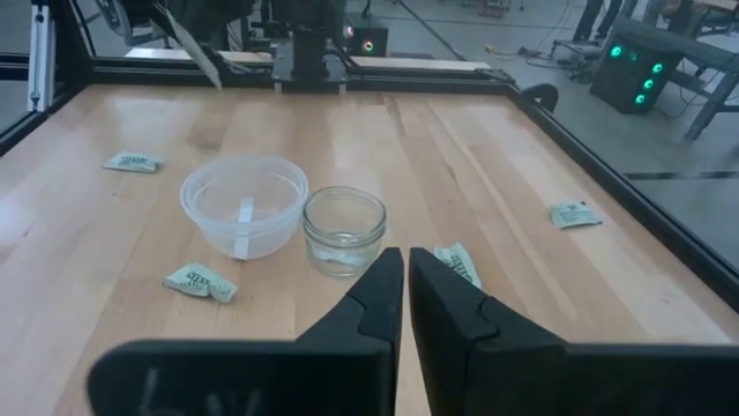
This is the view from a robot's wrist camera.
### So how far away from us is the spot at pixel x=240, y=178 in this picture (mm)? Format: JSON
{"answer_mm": 363}

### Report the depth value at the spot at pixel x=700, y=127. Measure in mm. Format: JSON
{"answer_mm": 2722}

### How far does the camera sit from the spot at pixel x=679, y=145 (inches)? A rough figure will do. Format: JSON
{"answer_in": 102}

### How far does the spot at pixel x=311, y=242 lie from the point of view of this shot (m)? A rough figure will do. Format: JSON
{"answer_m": 0.31}

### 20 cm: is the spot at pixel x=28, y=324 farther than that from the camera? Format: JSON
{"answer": true}

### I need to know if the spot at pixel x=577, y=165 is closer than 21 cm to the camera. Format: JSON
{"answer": false}

